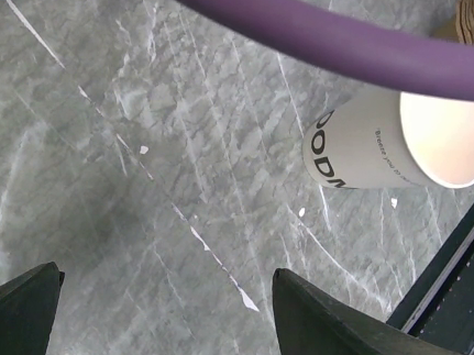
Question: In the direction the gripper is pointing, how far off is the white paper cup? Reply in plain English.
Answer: Roughly 0.133 m ahead of the tips.

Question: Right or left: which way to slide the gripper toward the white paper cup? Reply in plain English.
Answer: That's right.

